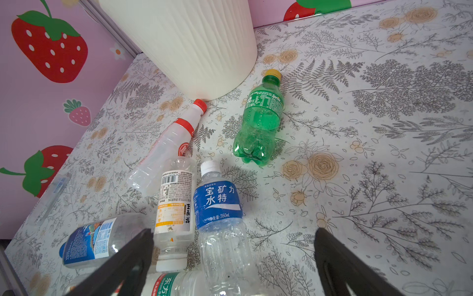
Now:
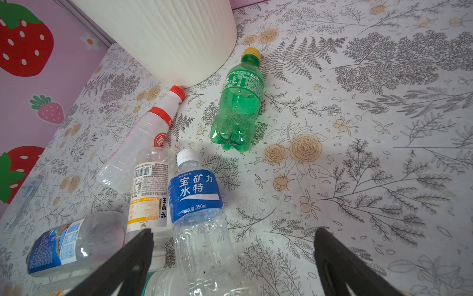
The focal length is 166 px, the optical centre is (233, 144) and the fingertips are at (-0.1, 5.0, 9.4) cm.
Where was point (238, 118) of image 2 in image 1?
[260, 135]
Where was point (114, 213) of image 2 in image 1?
[139, 215]
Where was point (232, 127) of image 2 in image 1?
[254, 143]
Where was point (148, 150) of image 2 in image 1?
[174, 158]
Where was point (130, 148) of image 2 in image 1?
[157, 156]
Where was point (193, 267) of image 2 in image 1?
[217, 271]
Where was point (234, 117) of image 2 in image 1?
[255, 133]
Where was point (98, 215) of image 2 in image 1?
[128, 215]
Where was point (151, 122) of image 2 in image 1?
[176, 132]
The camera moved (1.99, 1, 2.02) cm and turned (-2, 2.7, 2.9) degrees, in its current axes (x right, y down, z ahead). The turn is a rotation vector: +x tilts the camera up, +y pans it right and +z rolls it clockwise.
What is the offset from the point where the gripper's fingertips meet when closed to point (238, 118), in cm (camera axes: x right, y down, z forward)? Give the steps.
In image 1: (260, 135)
Lens distortion: small
Without the rotation = (260, 135) rotated by (2, -2.7, -2.9) degrees = (251, 128)
Parallax in x = 251 - 238 = 13 px
Pixels from centre = 251 - 233 = 18 px
Depth = (focal length × move right - pixels from centre × move ahead) / parallax = (166 × 1.99 - 18 × 2.02) / 13 = (330.34 - 36.36) / 13 = 293.98 / 13 = 22.6 cm
Right of the camera ≈ 0.7 cm
Down from the camera ≈ -3.2 cm
From the fingertips = (right, down, depth) - fingertips = (0.7, -3.2, 22.6) - (-0.1, 5.0, 9.4) = (0.8, -8.2, 13.2) cm
Between the fingers? no
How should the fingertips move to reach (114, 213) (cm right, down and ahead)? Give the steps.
In image 1: (139, 215)
Lens distortion: small
Without the rotation = (139, 215) rotated by (2, -2.7, -2.9) degrees = (134, 215)
Parallax in x = 134 - 114 = 20 px
Pixels from centre = 134 - 233 = -99 px
Depth = (focal length × move right - pixels from centre × move ahead) / parallax = (166 × 1.99 - (-99) × 2.02) / 20 = (330.34 - (-199.98)) / 20 = 530.32 / 20 = 26.5 cm
Right of the camera ≈ -19.0 cm
Down from the camera ≈ 10.5 cm
From the fingertips = (right, down, depth) - fingertips = (-19.0, 10.5, 26.5) - (-0.1, 5.0, 9.4) = (-18.9, 5.5, 17.1) cm
Between the fingers? no
